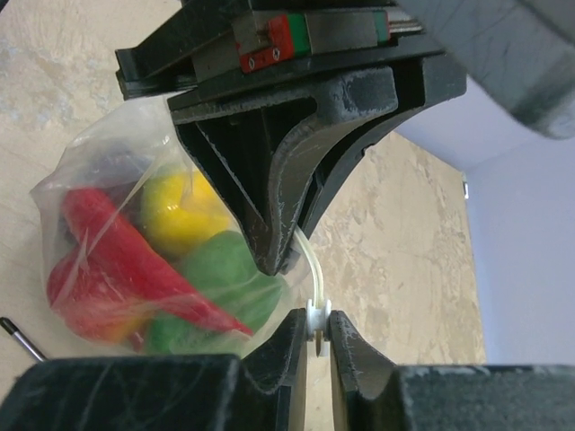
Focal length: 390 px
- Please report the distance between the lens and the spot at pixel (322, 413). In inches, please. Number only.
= 15.7
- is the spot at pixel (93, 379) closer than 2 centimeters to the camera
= No.
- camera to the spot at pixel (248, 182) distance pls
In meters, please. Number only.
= 0.155
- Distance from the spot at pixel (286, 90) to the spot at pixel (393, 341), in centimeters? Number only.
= 46.0
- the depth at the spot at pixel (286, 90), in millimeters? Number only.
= 94
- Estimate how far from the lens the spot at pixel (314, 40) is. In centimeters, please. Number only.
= 7.8
